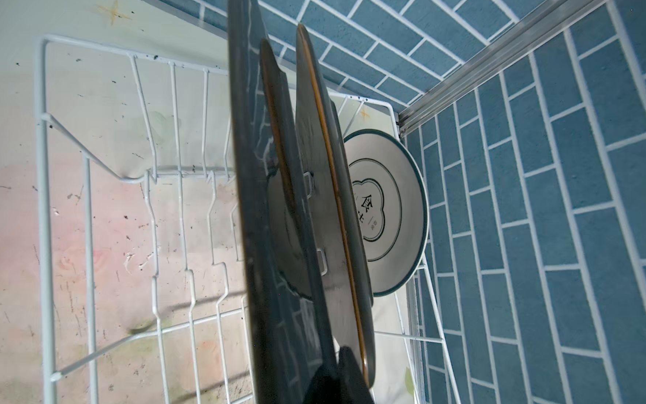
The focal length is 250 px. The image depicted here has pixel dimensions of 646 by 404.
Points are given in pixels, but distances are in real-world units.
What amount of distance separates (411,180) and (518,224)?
0.246 m

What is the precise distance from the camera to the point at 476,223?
42.1 cm

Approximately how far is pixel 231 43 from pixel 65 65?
1.058ft

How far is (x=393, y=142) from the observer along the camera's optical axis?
251 millimetres

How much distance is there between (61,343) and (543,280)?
541mm

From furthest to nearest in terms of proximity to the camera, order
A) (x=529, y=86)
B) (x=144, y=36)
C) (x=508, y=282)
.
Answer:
1. (x=529, y=86)
2. (x=508, y=282)
3. (x=144, y=36)

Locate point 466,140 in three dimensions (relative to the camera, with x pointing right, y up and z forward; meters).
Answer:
(0.262, 0.103, 0.467)

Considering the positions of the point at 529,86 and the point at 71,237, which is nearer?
the point at 71,237

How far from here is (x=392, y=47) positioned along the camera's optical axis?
43.0 cm

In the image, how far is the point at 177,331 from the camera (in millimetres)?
249

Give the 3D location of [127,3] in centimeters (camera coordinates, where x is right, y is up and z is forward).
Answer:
(-24.0, 22.6, 31.6)

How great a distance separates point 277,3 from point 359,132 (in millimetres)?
226

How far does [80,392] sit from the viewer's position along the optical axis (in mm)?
203

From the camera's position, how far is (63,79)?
0.262m

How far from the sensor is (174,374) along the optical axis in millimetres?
238

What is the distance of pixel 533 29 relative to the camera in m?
0.387

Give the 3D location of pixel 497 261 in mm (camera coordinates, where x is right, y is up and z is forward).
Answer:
(269, -87, 383)

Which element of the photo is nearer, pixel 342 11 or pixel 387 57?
pixel 342 11

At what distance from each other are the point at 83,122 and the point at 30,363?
0.213 m

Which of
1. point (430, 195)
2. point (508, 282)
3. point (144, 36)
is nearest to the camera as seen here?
point (144, 36)

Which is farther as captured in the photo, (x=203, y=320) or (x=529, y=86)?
(x=529, y=86)

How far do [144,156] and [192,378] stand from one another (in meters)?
0.231

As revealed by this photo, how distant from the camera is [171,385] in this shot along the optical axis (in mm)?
235
